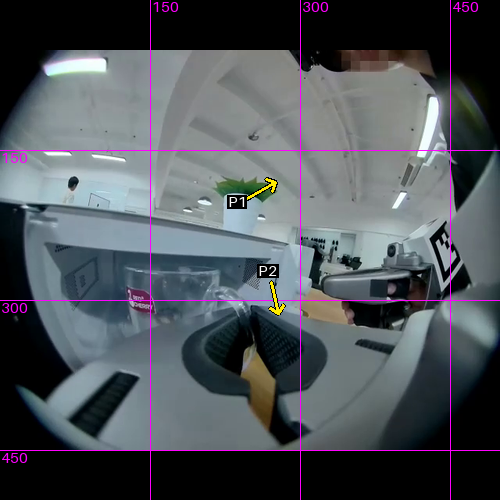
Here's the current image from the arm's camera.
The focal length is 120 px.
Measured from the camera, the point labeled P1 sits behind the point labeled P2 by 4.66 m.
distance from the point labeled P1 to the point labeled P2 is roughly 5.66 m
